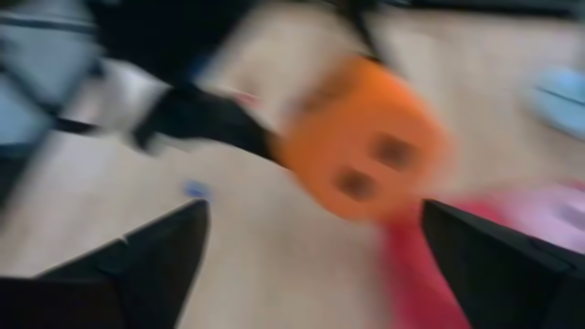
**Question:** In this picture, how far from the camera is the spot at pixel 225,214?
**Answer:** roughly 0.303 m

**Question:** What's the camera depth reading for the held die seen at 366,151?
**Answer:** roughly 0.167 m

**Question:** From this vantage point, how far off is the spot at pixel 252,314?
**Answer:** roughly 0.256 m

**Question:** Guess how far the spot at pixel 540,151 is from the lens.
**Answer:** roughly 0.336 m

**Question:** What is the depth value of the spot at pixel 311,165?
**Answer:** roughly 0.178 m

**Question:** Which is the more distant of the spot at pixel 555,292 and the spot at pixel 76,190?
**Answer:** the spot at pixel 76,190

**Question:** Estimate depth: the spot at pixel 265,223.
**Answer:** roughly 0.298 m

